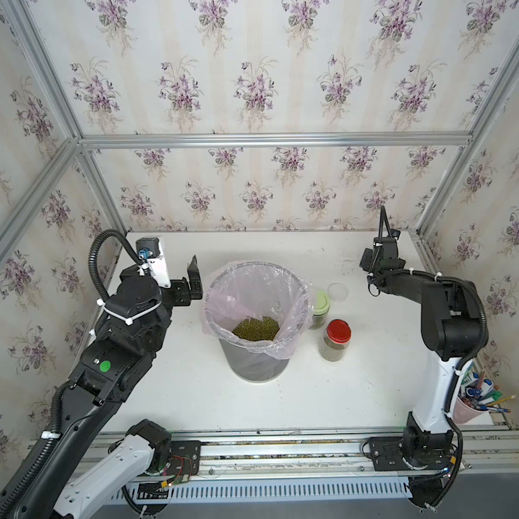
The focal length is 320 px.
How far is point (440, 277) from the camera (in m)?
0.630
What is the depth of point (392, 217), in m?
1.253
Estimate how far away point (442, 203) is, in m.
1.148
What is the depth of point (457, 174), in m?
1.056
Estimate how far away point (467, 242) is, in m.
1.043
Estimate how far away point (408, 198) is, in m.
1.185
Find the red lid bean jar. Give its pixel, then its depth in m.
(338, 330), 0.826 m
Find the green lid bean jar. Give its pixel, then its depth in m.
(323, 302), 0.913 m
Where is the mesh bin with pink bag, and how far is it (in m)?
(266, 319), 0.943 m
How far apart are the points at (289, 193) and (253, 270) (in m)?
0.476
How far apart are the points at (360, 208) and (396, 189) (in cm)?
14.3
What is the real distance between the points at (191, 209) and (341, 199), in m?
0.564
